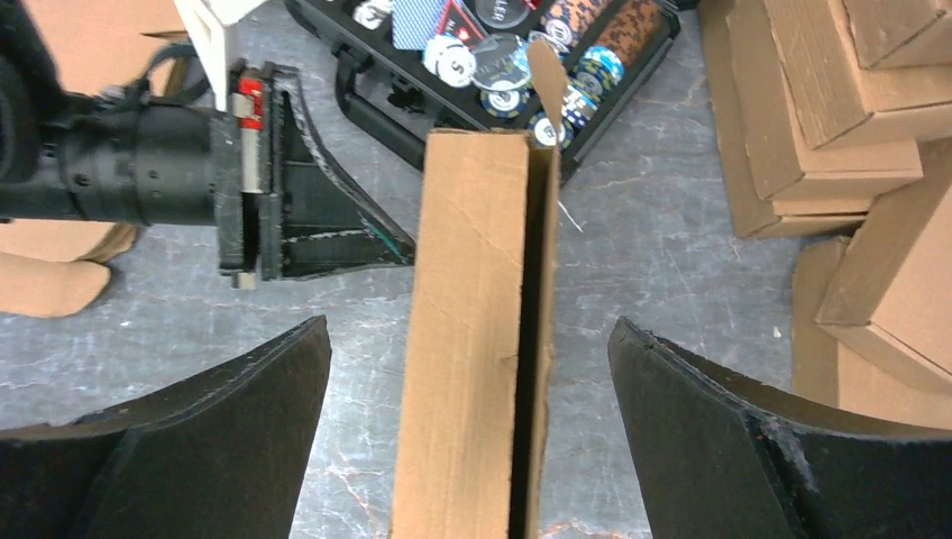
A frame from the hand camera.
(1) If you covered the left half of this photo with your hand, would most of the paper box at <900, 28> still be visible?
Solution: yes
(2) Which side edge of the image, right or left, would the cardboard at <798, 173> reach if pushed sideways along the longest route out?
Solution: left
